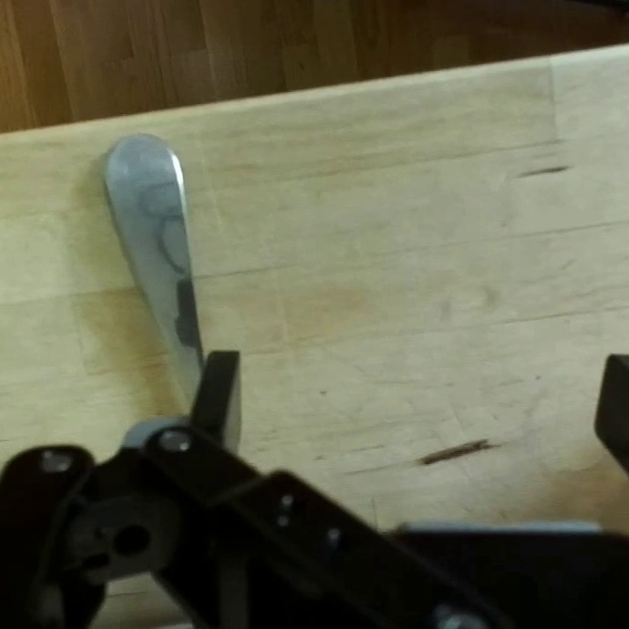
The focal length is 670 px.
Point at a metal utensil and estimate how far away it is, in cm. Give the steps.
Position in the image: (142, 171)
Opposite edges: (138, 134), (169, 354)
Size in pixels = sqrt((169 - 138)^2 + (354 - 134)^2) = 222 px
Actual size: about 5.9 cm
Distance from the camera = focal length * actual size / size in pixels = 670 * 5.9 / 222 = 17.8 cm
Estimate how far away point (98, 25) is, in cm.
103.6
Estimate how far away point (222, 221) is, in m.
0.181
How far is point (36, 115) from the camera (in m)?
1.063
